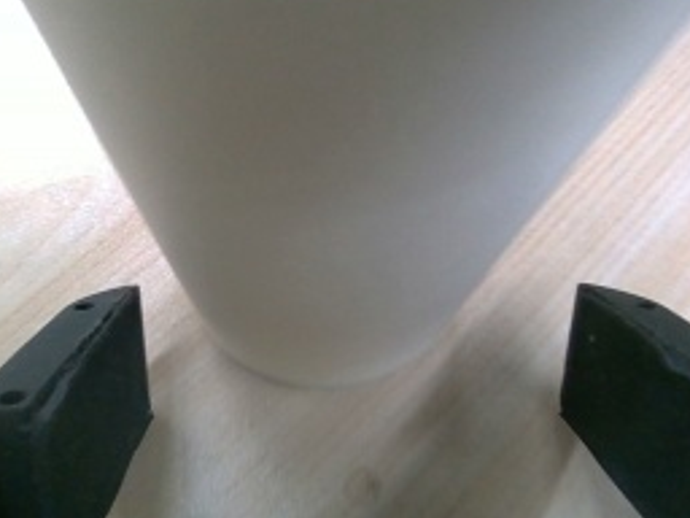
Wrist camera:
(1) Estimate how far from the lens the surface at column 12, row 182 is.
A. 129 mm B. 185 mm
Solution: A.
(2) Check the photo: how much farther is the surface at column 90, row 211 than the surface at column 141, row 511?
A. 23 mm B. 49 mm C. 33 mm
Solution: C.
(3) Does the surface at column 640, row 195 appear closer to the camera than the surface at column 475, row 397 in this picture?
A. No B. Yes
Solution: A.
(4) How much distance separates the camera from the surface at column 354, row 465?
A. 99 mm B. 163 mm
Solution: A.
(5) Taking 200 mm as the threshold, is the surface at column 597, row 276 beyond it from the camera?
A. No B. Yes
Solution: A.
(6) What's the length of the vector from the surface at column 597, row 276 to the surface at column 640, row 195?
A. 45 mm B. 27 mm
Solution: B.
